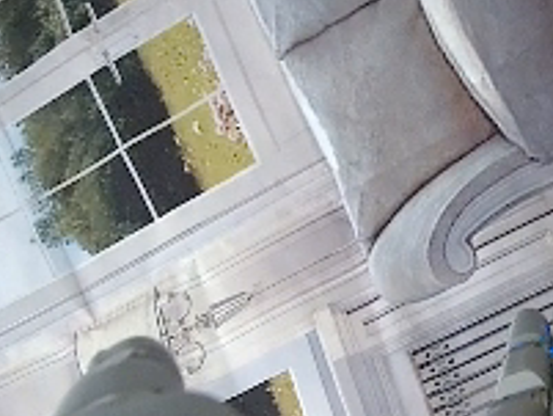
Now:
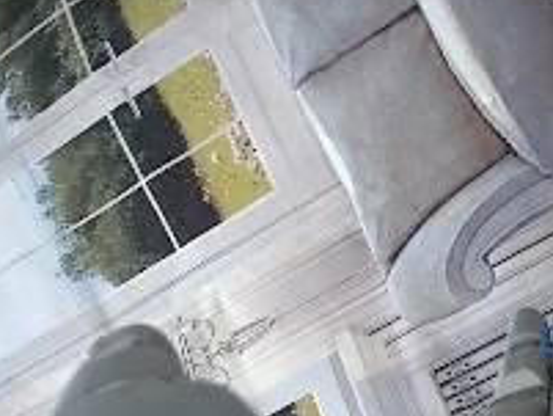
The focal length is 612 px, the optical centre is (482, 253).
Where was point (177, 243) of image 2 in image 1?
[155, 213]
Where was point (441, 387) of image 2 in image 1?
[419, 369]
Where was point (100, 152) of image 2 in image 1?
[79, 117]
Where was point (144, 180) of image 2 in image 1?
[123, 147]
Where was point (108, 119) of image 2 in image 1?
[87, 83]
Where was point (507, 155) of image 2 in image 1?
[494, 136]
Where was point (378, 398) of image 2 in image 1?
[355, 378]
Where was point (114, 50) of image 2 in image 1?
[95, 12]
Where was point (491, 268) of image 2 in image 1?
[473, 251]
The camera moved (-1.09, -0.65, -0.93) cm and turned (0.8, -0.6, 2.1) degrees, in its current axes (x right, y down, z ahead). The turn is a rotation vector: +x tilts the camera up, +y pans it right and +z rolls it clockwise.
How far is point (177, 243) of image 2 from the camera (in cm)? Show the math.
In image 1: (155, 213)
Lens distortion: small
Without the rotation = (155, 213) rotated by (-0.8, 0.6, -2.1) degrees = (162, 234)
Shift in x = 162 - 177 = -15 px
Pixels from centre = 162 - 482 = -320 px
Depth = (focal length · move right - pixels from centre · move ahead) / shift = (612 · (-1.09) - (-320) · (-0.93)) / (-15) = (-667.08 - 297.6) / (-15) = -964.68 / (-15) = 64.3 cm
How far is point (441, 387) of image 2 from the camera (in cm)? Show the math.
In image 1: (419, 369)
Lens distortion: small, but non-square pixels can throw off triangulation
Depth ≈ 57.3 cm
